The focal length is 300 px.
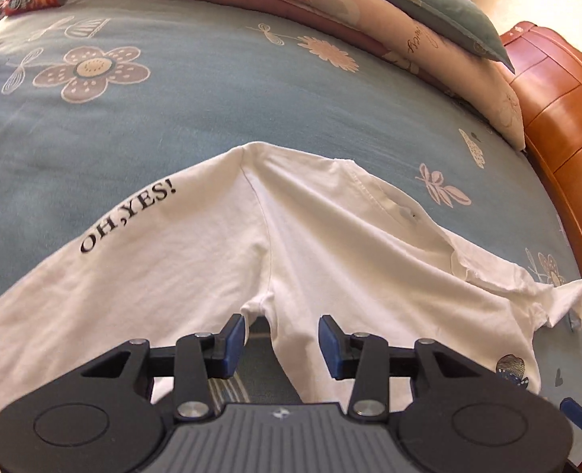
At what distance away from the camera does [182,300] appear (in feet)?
0.634

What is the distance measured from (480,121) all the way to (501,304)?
0.790m

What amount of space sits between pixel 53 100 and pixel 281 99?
300 mm

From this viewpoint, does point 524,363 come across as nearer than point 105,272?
No

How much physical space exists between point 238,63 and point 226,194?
275 mm

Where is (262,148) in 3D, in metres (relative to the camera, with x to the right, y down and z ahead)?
(-0.028, -0.088, 0.290)

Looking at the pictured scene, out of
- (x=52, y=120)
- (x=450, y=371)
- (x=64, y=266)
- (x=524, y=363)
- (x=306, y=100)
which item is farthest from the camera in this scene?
(x=306, y=100)

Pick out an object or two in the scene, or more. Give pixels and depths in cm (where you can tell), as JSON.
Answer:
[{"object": "blue flowered bedsheet", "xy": [163, 120], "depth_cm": 28.2}, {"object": "wooden headboard", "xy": [565, 113]}, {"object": "white long-sleeved shirt", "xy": [203, 261], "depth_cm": 21.3}]

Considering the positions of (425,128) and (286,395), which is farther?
(425,128)

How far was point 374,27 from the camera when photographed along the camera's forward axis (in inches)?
24.25

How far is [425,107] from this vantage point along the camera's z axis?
604 mm

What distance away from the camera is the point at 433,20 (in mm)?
635

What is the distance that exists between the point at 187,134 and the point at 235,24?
412 mm

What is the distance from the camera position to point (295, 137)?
34.0 centimetres

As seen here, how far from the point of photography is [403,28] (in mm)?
608

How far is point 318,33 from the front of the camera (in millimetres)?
643

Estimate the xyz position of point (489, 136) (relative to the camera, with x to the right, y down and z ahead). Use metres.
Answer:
(0.618, -0.319, 0.742)

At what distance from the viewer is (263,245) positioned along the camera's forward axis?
0.774ft
